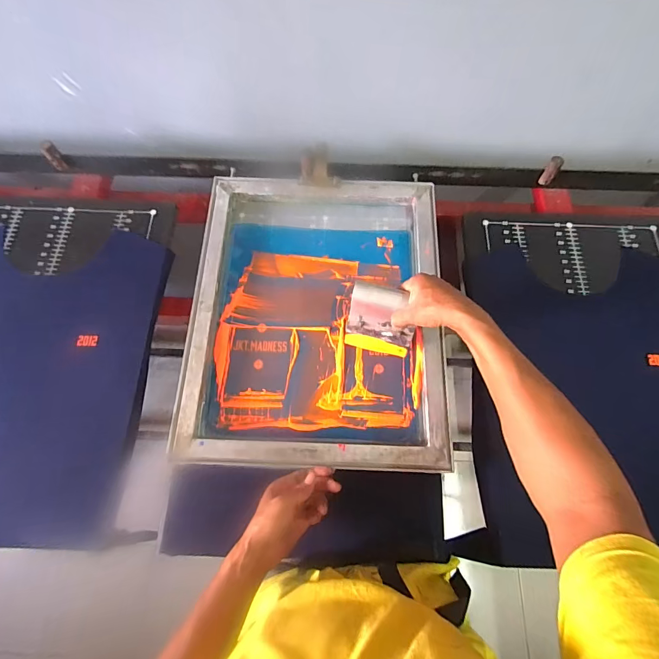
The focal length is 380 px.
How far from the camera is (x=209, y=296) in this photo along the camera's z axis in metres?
0.633

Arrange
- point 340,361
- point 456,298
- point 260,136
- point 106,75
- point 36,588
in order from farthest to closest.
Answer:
point 36,588 > point 260,136 > point 106,75 > point 340,361 > point 456,298

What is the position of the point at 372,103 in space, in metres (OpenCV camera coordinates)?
(0.093, -0.494, 0.825)

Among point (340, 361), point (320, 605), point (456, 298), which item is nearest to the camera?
point (320, 605)

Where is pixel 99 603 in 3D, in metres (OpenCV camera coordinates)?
(-0.888, 1.057, 1.458)

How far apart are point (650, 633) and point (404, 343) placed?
392mm

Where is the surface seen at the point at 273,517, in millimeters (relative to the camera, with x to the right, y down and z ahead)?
(-69, 230, 463)

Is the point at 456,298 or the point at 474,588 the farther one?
the point at 474,588

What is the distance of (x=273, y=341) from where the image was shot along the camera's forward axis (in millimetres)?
636

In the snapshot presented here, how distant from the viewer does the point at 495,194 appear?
3.111ft

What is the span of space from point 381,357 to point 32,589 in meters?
1.678

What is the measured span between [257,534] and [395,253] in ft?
1.635

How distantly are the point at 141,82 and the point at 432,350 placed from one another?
749mm

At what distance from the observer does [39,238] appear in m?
0.698

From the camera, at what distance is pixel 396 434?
57.9 centimetres

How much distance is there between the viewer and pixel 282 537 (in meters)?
0.465

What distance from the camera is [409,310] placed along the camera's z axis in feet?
1.659

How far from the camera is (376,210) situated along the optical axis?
718mm

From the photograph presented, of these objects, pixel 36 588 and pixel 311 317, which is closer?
pixel 311 317

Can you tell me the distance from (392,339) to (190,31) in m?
0.679

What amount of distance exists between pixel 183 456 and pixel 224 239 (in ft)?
1.221

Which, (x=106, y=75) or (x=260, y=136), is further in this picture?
(x=260, y=136)

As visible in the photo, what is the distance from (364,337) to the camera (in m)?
0.634
